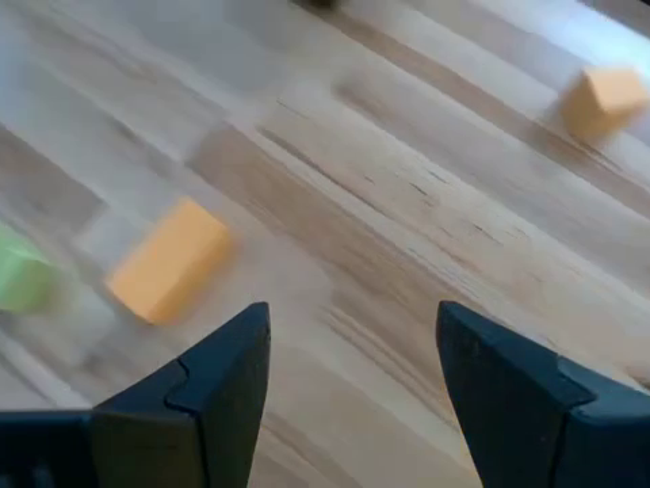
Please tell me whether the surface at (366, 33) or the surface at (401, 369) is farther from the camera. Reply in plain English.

Between the surface at (366, 33) and the surface at (401, 369), the more distant from the lens is the surface at (366, 33).

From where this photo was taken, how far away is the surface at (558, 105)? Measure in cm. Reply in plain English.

The surface at (558, 105) lies at roughly 28.1cm from the camera.

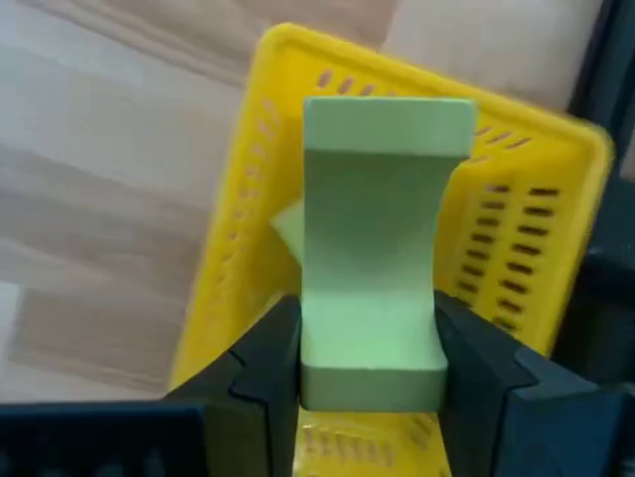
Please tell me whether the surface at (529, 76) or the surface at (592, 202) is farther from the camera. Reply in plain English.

Between the surface at (529, 76) and the surface at (592, 202), the more distant from the lens is the surface at (529, 76).

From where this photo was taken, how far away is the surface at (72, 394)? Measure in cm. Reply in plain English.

The surface at (72, 394) lies at roughly 17.9cm from the camera.

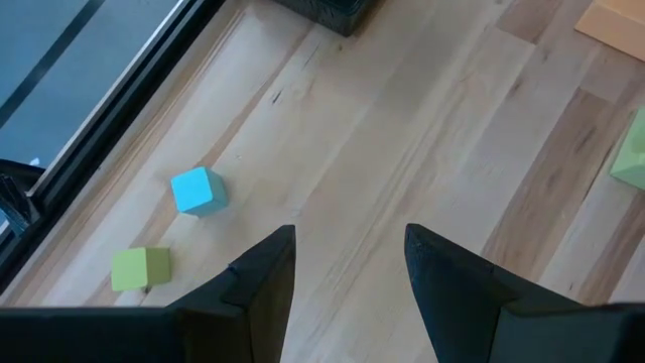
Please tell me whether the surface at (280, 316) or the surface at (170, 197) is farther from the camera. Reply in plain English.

Between the surface at (280, 316) and the surface at (170, 197), the more distant from the lens is the surface at (170, 197).

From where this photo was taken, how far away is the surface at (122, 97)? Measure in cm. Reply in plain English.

The surface at (122, 97) lies at roughly 29.8cm from the camera.

